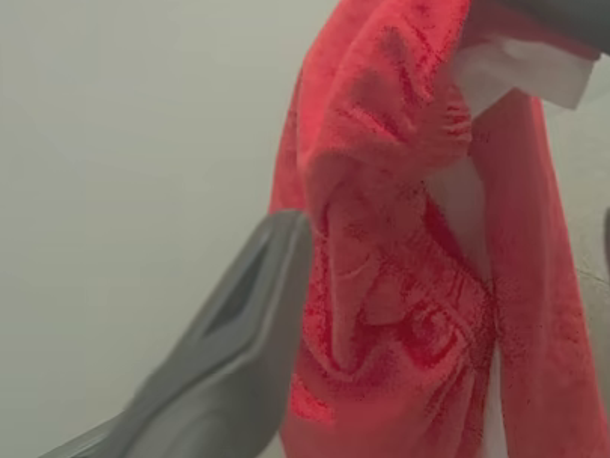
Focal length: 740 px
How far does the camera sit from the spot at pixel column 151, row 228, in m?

0.792 m

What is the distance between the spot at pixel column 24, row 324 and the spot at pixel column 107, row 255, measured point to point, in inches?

3.6 in

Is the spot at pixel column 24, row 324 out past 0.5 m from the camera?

Yes

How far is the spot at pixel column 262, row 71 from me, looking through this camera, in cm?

79.1 cm

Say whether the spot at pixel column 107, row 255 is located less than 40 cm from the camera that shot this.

No

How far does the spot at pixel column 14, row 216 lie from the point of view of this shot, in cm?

71.1 cm

